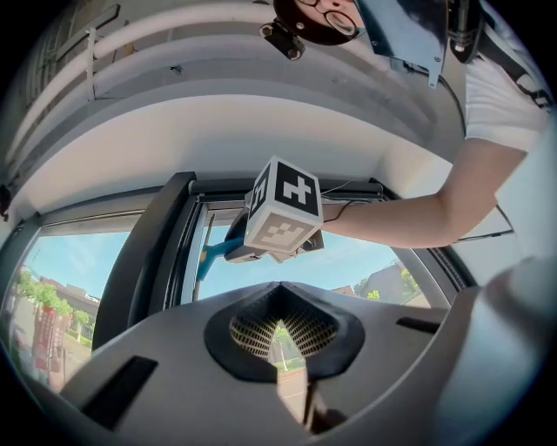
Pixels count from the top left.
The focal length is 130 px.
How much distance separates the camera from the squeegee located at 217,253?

223 millimeters.

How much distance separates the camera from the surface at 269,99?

287 millimeters.

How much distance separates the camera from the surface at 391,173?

502 millimeters.

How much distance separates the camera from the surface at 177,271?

186 millimeters.

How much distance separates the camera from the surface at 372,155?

509 millimeters.

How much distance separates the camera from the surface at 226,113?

283 millimeters.

